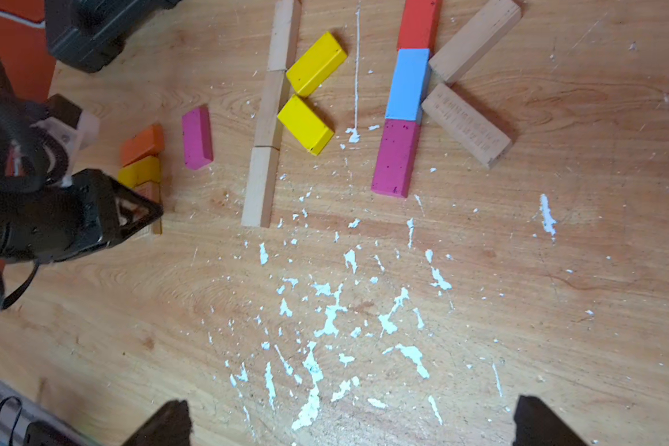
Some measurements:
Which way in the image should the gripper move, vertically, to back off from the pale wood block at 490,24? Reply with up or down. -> down
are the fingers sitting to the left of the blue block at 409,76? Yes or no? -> Yes
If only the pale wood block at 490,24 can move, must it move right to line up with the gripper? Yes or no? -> No
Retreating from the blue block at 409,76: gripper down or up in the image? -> down
